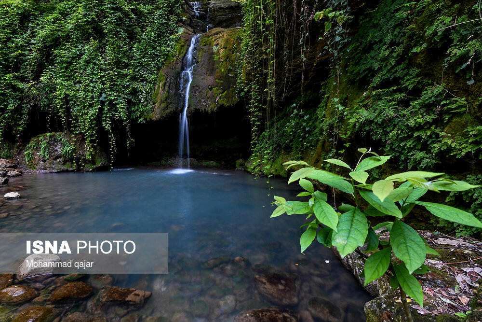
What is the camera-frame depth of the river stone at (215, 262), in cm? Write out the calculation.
Edges: (202, 267), (228, 257)
Real size across the line of sight ≈ 31.2 cm
Size in pixels = √((228 − 202)² + (267 − 257)²) = 28 px
Focal length ≈ 190 px
Distance from the camera = focal length × real size / size in pixels = 190 × 31.2 / 28 = 211.7 cm
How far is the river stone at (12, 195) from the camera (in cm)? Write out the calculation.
Edges: (4, 195), (20, 195)
Real size across the line of sight ≈ 34.3 cm
Size in pixels = 20 − 4 = 16 px
Distance from the camera = focal length × real size / size in pixels = 190 × 34.3 / 16 = 407.3 cm
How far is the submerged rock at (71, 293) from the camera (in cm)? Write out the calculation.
Edges: (49, 297), (92, 289)
Real size across the line of sight ≈ 38.3 cm
Size in pixels = √((92 − 49)² + (297 − 289)²) = 44 px
Distance from the camera = focal length × real size / size in pixels = 190 × 38.3 / 44 = 165.4 cm
